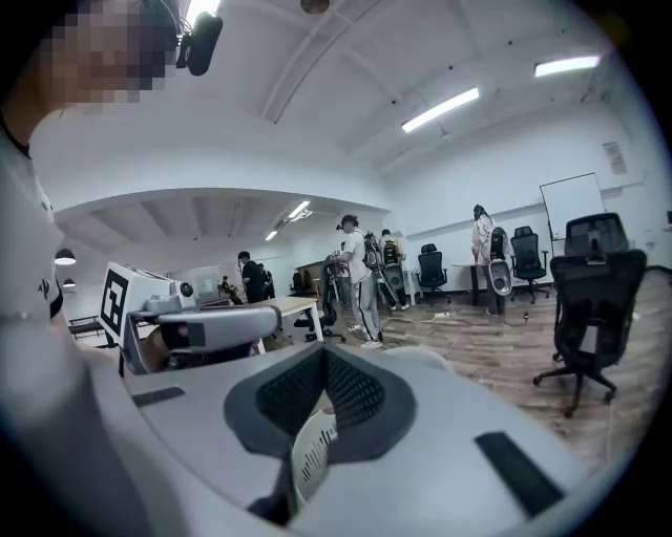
Q: What depth does the camera see the spot at 401,164 at? Use m. A rough figure will do. Format: JSON
A: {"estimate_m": 2.8}
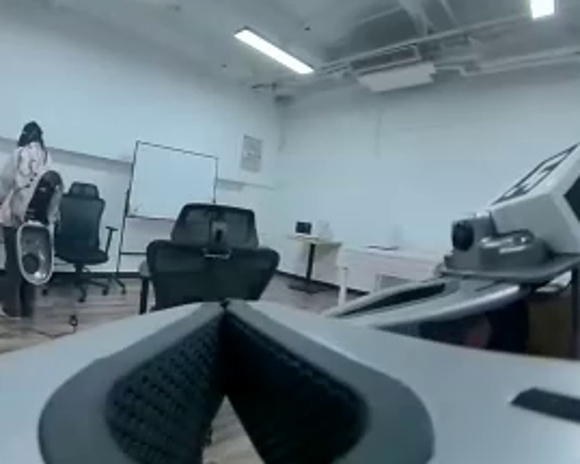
Q: What depth does the camera see the spot at 272,260 at? Use m. A rough figure will do. Format: JSON
A: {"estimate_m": 1.2}
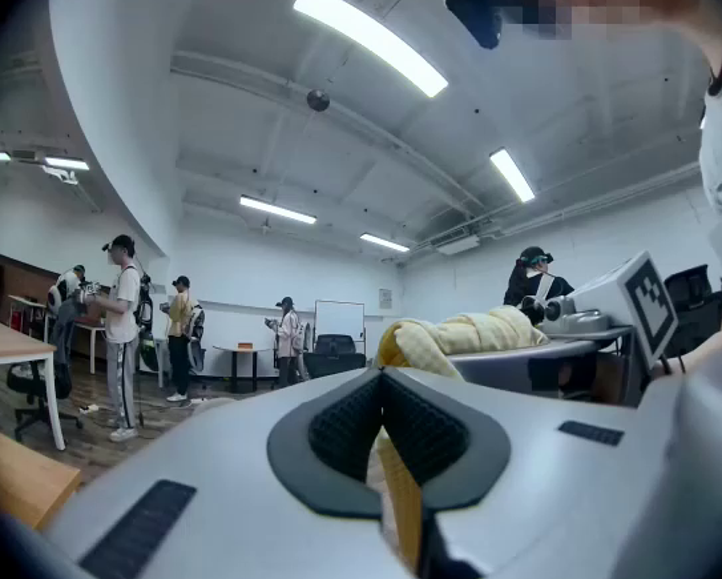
Q: What depth does the camera see the spot at 350,277 at? Use m. A rough figure will do. Format: JSON
A: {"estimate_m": 4.7}
